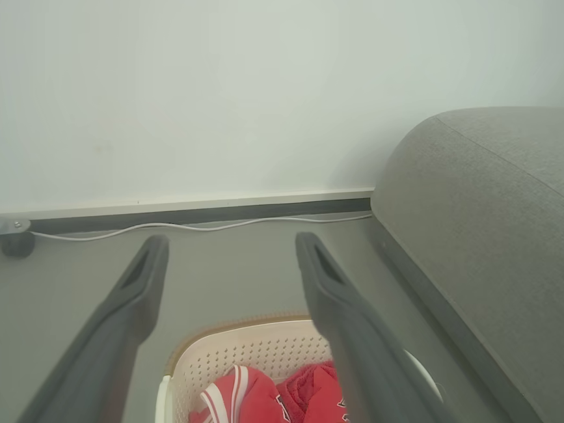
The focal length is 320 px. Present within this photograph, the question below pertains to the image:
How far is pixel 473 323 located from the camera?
501mm

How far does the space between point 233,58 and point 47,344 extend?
600mm

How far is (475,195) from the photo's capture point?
0.497 meters

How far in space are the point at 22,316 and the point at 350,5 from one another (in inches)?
32.03

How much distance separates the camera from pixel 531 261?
16.62 inches

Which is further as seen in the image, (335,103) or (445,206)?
(335,103)

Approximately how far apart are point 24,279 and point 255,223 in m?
0.525

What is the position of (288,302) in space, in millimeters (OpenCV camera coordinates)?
(14, 181, 633)

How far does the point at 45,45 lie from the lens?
45.7 centimetres

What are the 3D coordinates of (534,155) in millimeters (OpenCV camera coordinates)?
(347, -77, 469)

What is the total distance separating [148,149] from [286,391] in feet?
1.677

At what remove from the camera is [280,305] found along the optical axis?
24.30 inches

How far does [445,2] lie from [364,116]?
245mm

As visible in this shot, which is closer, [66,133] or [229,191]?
[66,133]

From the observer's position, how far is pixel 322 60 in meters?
0.623

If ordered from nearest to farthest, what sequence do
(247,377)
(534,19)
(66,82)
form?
1. (247,377)
2. (66,82)
3. (534,19)

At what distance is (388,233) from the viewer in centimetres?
69.0

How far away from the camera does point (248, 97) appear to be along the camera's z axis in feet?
2.046

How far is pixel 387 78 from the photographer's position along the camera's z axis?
690 millimetres

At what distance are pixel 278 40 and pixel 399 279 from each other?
0.551 meters

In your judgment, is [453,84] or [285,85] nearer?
[285,85]

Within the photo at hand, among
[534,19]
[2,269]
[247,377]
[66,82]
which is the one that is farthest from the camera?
[534,19]

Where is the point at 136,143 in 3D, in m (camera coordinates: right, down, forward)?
(-0.292, -0.139, 0.612)
